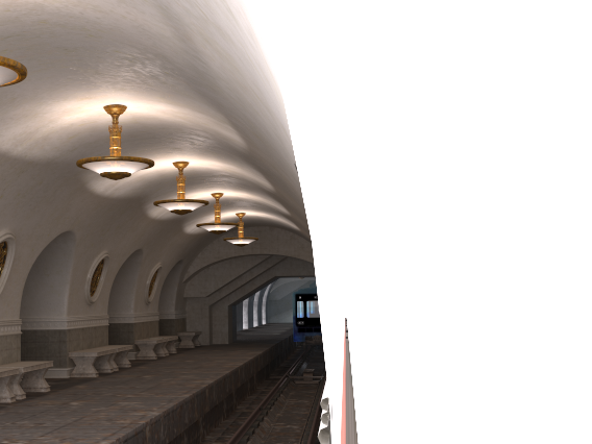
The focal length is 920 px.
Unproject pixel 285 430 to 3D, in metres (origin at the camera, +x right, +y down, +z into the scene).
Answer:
(-0.23, 4.22, 18.65)

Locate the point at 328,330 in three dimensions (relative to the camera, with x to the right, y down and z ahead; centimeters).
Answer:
(9, 29, 251)

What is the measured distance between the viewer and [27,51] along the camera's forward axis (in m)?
9.14

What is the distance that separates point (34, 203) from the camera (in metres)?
14.5

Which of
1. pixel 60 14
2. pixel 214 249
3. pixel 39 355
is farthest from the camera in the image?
pixel 214 249

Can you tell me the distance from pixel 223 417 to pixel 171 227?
251 inches

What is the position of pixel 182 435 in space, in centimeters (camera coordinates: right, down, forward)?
(-180, 340, 1460)

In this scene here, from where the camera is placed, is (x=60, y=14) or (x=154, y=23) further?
(x=60, y=14)

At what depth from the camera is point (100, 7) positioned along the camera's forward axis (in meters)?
7.47

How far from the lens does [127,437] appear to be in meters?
10.3

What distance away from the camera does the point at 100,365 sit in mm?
19644

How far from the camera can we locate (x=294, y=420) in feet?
66.6

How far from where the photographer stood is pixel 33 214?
1482cm

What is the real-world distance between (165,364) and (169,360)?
66.1 inches

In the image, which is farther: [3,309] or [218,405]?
[218,405]

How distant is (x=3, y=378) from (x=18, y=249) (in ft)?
7.70

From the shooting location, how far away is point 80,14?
7.86 m

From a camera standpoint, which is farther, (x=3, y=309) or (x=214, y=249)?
(x=214, y=249)

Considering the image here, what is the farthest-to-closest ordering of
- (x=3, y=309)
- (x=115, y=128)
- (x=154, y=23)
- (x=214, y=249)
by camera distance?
(x=214, y=249) > (x=3, y=309) > (x=115, y=128) > (x=154, y=23)

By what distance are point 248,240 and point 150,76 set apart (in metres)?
16.2

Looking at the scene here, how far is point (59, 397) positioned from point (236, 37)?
10.9 m

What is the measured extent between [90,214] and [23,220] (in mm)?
2912

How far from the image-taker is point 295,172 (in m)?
8.57
